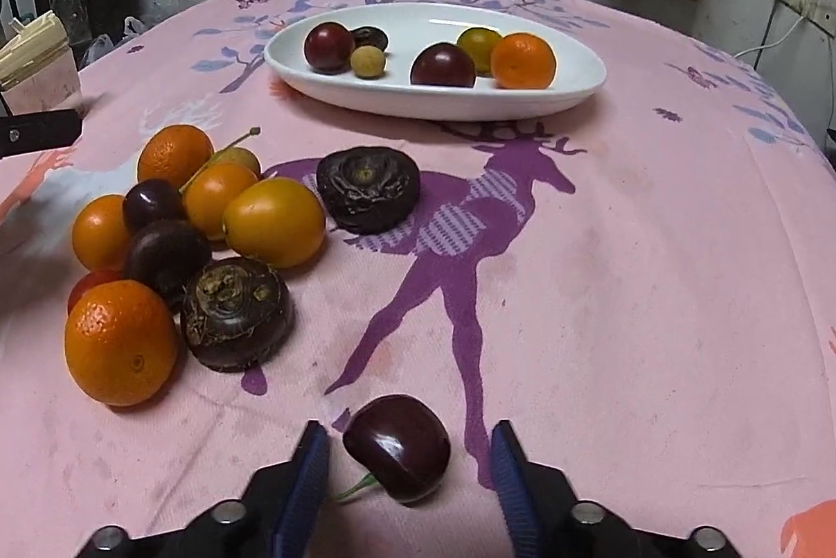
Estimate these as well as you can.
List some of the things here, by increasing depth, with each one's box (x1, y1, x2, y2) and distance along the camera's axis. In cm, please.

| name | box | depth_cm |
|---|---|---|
| dark brown water chestnut | [338, 394, 450, 503] | 10.8 |
| dark brown water chestnut | [181, 256, 294, 372] | 13.4 |
| dark brown water chestnut | [123, 220, 212, 312] | 13.7 |
| dark purple grape | [123, 178, 186, 234] | 14.7 |
| dark brown water chestnut | [316, 146, 420, 234] | 17.2 |
| green fruit | [211, 146, 262, 179] | 18.7 |
| dark purple grape | [410, 42, 477, 88] | 21.3 |
| small yellow-brown fruit | [350, 46, 386, 79] | 25.4 |
| dark purple grape | [303, 21, 355, 73] | 25.5 |
| green fruit | [456, 27, 502, 76] | 25.6 |
| dark brown water chestnut | [350, 26, 389, 52] | 27.7 |
| white oval plate | [264, 2, 607, 121] | 33.6 |

